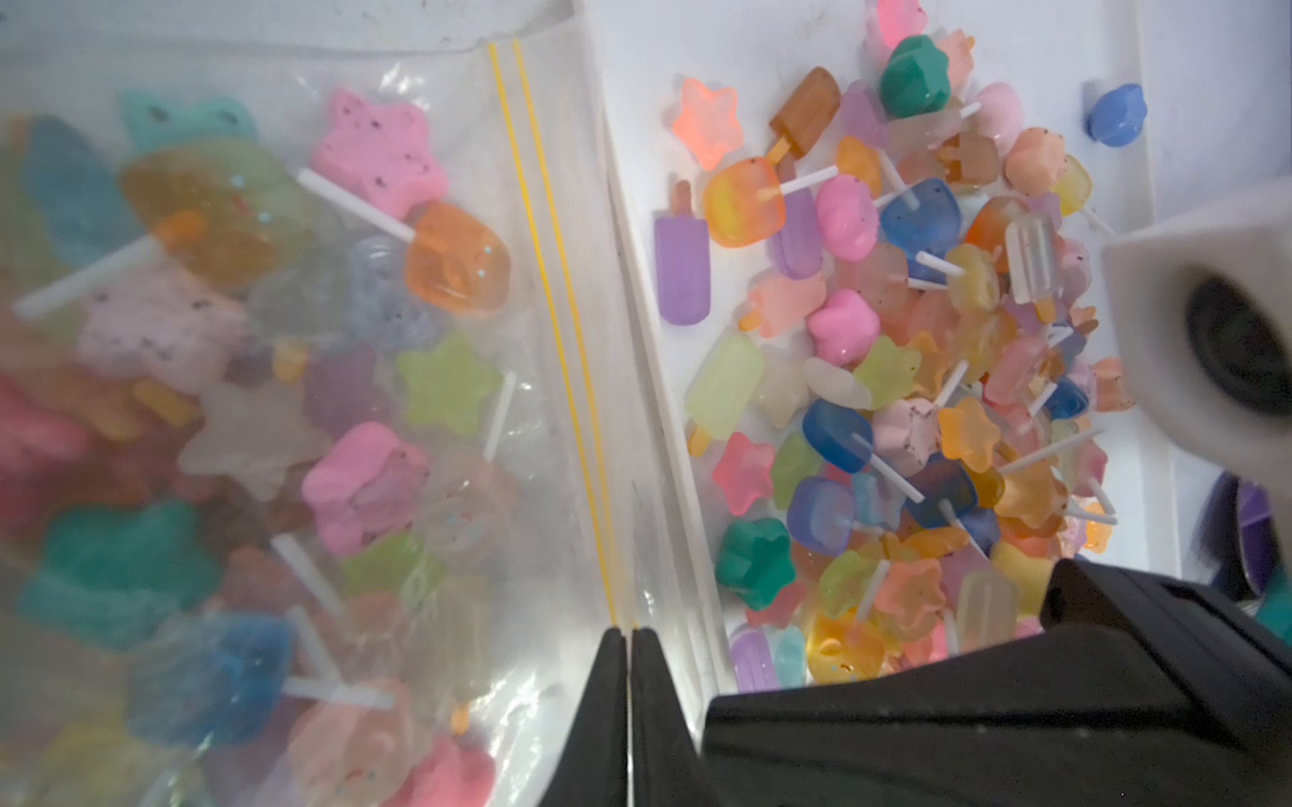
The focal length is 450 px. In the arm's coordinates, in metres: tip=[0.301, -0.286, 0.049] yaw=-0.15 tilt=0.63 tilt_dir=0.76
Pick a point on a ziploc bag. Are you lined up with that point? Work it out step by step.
Ziploc bag: pixel (334, 519)
Spot straight below the gripper: (593, 599)
Gap right in the picture ≈ -0.056 m
Gap up in the picture ≈ 0.029 m
Picture right, in the arm's axes = (cos(yaw), sin(yaw)) = (cos(-0.15), sin(-0.15)) = (0.989, -0.149)
Picture up, in the arm's axes = (-sin(yaw), cos(yaw)) = (0.149, 0.989)
Move = gap right · picture right + gap up · picture up = -0.056 · (0.989, -0.149) + 0.029 · (0.149, 0.989) = (-0.051, 0.037) m
Target = tip + move = (0.301, -0.286) + (-0.051, 0.037) = (0.250, -0.249) m
Length of the move = √((-0.051)² + 0.037²) = 0.063 m
Lined up (within 0.02 m)? 0.063 ≥ 0.02, so no
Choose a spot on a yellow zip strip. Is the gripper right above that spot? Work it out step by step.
Yellow zip strip: pixel (518, 52)
Spot straight below the gripper: (593, 599)
Gap right in the picture ≈ -0.020 m
Gap up in the picture ≈ 0.131 m
Picture right, in the arm's axes = (cos(yaw), sin(yaw)) = (cos(-0.15), sin(-0.15)) = (0.989, -0.149)
Picture up, in the arm's axes = (-sin(yaw), cos(yaw)) = (0.149, 0.989)
Move = gap right · picture right + gap up · picture up = -0.020 · (0.989, -0.149) + 0.131 · (0.149, 0.989) = (0.000, 0.133) m
Target = tip + move = (0.301, -0.286) + (0.000, 0.133) = (0.301, -0.153) m
Length of the move = √(0.000² + 0.133²) = 0.133 m
Lined up (within 0.02 m)? 0.133 ≥ 0.02, so no
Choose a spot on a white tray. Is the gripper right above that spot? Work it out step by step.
White tray: pixel (1060, 48)
Spot straight below the gripper: (593, 599)
Gap right in the picture ≈ 0.209 m
Gap up in the picture ≈ 0.193 m
Picture right, in the arm's axes = (cos(yaw), sin(yaw)) = (cos(-0.15), sin(-0.15)) = (0.989, -0.149)
Picture up, in the arm's axes = (-sin(yaw), cos(yaw)) = (0.149, 0.989)
Move = gap right · picture right + gap up · picture up = 0.209 · (0.989, -0.149) + 0.193 · (0.149, 0.989) = (0.235, 0.160) m
Target = tip + move = (0.301, -0.286) + (0.235, 0.160) = (0.536, -0.126) m
Length of the move = √(0.235² + 0.160²) = 0.284 m
Lined up (within 0.02 m)? 0.284 ≥ 0.02, so no
